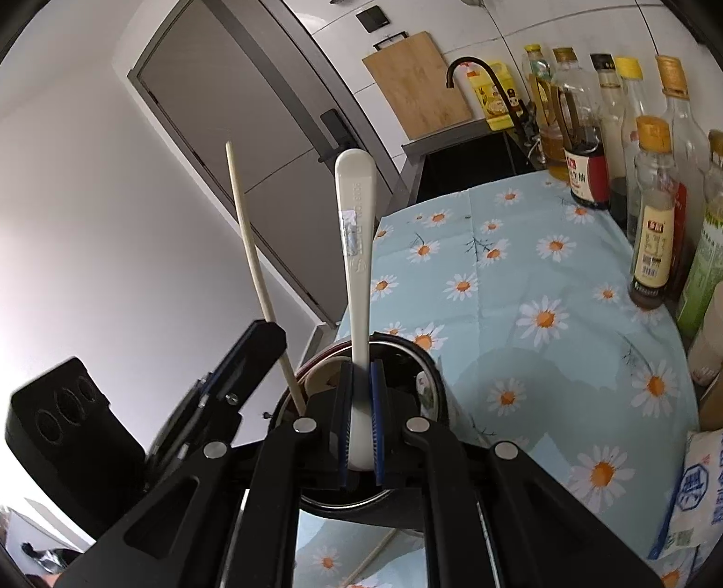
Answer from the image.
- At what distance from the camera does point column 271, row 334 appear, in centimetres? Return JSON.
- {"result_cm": 12.8}
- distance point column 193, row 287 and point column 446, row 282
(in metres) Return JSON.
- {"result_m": 1.299}
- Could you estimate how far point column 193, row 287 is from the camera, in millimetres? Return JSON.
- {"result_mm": 1273}
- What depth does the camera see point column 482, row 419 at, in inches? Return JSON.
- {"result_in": 9.6}
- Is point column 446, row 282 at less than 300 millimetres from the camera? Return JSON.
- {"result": false}
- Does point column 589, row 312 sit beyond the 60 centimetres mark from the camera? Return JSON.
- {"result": false}
